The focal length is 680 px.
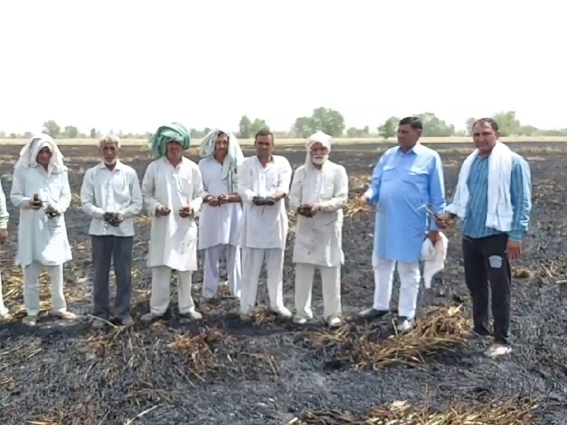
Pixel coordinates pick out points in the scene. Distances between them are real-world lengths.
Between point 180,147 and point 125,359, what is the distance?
6.56 ft

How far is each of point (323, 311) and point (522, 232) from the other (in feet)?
6.94

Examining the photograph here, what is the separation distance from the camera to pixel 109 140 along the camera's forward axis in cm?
611

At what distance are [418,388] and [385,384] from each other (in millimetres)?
239

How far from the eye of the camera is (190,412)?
15.3 feet

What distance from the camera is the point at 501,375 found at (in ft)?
17.3

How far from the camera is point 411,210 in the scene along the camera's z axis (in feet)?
20.2

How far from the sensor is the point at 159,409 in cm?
471

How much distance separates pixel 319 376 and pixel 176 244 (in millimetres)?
1857

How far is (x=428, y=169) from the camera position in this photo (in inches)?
241

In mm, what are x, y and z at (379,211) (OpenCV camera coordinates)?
(889, -6, 6358)

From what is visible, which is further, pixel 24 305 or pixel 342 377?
pixel 24 305

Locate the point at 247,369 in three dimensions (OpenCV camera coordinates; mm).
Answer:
(-287, 1238, 5360)

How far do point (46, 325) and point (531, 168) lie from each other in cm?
2278

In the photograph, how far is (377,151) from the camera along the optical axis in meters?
43.6

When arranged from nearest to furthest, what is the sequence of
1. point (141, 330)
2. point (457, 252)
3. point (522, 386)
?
point (522, 386), point (141, 330), point (457, 252)

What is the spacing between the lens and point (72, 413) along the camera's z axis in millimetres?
4550

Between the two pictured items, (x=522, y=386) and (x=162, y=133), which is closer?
(x=522, y=386)

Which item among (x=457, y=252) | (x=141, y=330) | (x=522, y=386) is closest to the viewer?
(x=522, y=386)

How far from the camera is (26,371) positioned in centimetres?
530

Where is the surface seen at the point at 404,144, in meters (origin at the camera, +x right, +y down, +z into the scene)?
(1.08, -0.61, 6.12)

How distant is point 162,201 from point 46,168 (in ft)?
3.65

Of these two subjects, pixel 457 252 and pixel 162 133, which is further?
pixel 457 252
